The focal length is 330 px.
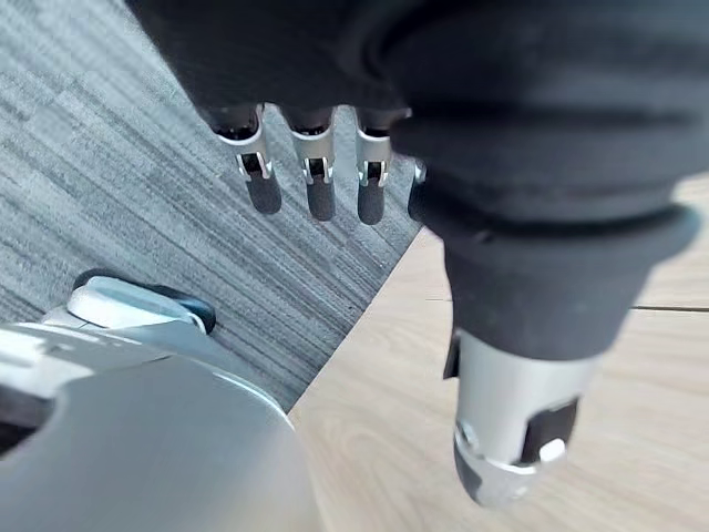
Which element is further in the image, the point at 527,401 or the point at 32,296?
the point at 32,296

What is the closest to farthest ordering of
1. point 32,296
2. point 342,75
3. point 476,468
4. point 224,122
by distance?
1. point 342,75
2. point 476,468
3. point 224,122
4. point 32,296

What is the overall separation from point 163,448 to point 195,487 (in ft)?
0.062

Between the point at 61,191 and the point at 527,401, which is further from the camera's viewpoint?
the point at 61,191

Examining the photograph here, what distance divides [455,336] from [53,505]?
0.341ft

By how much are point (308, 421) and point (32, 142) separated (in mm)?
589

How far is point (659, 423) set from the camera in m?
0.264

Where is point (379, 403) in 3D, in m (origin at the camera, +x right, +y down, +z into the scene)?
(0.023, 0.194, 0.505)

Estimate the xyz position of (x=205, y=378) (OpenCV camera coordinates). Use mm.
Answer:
(-102, 66, 216)

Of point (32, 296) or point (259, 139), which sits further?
point (32, 296)

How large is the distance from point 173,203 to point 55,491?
54.2 cm

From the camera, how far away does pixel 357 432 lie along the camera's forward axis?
501 mm

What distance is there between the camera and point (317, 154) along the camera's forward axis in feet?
0.498

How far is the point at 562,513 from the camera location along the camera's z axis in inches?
10.48

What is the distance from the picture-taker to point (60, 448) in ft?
0.313

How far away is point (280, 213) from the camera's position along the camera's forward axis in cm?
62.1

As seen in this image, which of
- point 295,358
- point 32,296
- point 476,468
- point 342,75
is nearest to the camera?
point 342,75

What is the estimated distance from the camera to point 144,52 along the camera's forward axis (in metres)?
0.533

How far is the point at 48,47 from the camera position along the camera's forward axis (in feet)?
1.566

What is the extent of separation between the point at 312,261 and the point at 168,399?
0.500 metres

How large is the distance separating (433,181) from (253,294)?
0.576 metres

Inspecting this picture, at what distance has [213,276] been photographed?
1.857ft

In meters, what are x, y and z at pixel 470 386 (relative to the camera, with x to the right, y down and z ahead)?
(0.024, 0.025, 0.077)
